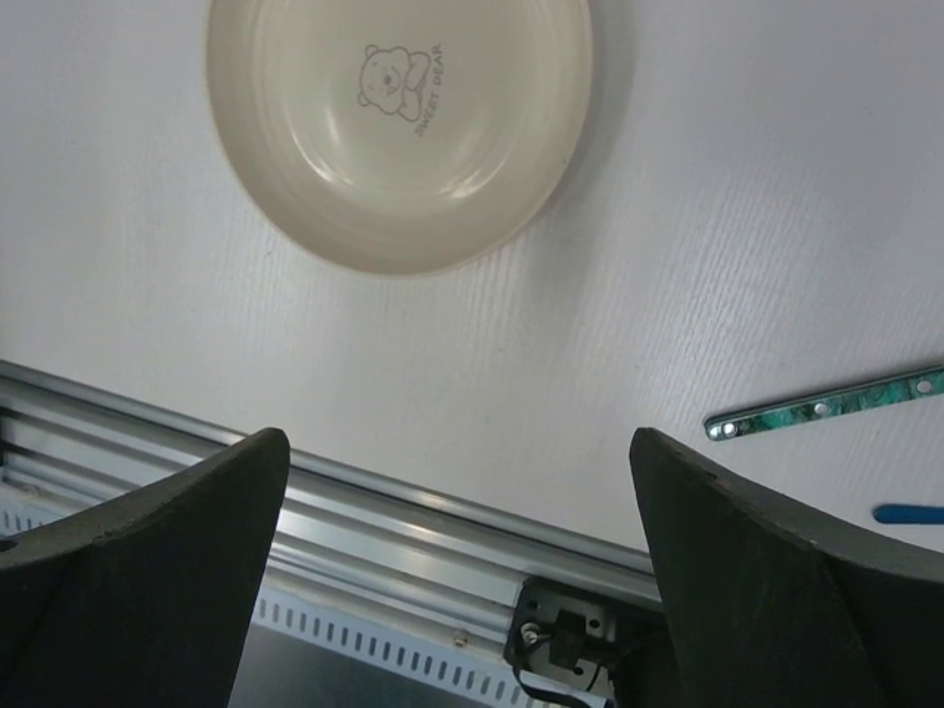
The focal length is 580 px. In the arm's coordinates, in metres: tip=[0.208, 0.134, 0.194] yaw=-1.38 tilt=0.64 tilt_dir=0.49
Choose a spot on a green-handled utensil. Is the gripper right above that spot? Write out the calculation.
Green-handled utensil: pixel (826, 403)
Going straight down, the gripper lands at: (532, 312)
Error right in the picture ~ 0.156 m
Error up in the picture ~ -0.038 m
Picture right, in the arm's axes = (cos(yaw), sin(yaw)) = (cos(-1.38), sin(-1.38)) = (0.190, -0.982)
Picture up, in the arm's axes = (-sin(yaw), cos(yaw)) = (0.982, 0.190)
Move = error right * picture right + error up * picture up = 0.156 * (0.190, -0.982) + (-0.038) * (0.982, 0.190) = (-0.008, -0.160) m
Target = tip + move = (0.208, 0.134) + (-0.008, -0.160) = (0.200, -0.026) m
Length of the move = sqrt((-0.008)**2 + (-0.160)**2) = 0.160 m
Lined up (within 0.02 m)? 0.160 >= 0.02, so no
